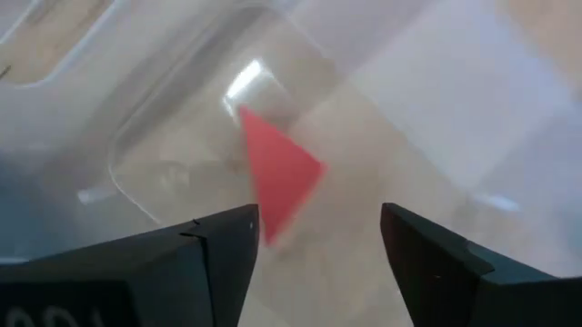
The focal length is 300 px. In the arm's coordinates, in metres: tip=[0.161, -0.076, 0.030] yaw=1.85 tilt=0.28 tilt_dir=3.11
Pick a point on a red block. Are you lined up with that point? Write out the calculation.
Red block: at (285, 169)
Spot straight below the gripper: (307, 196)
Error right in the picture ~ -0.011 m
Error up in the picture ~ 0.015 m
Picture right, in the arm's axes = (cos(yaw), sin(yaw)) = (cos(1.85), sin(1.85)) = (-0.276, 0.961)
Picture up, in the arm's axes = (-sin(yaw), cos(yaw)) = (-0.961, -0.276)
Move = error right * picture right + error up * picture up = -0.011 * (-0.276, 0.961) + 0.015 * (-0.961, -0.276) = (-0.011, -0.015) m
Goal = tip + move = (0.161, -0.076) + (-0.011, -0.015) = (0.150, -0.091) m
Length of the move = sqrt((-0.011)**2 + (-0.015)**2) = 0.019 m
Lined up (within 0.02 m)? 0.019 < 0.02, so yes
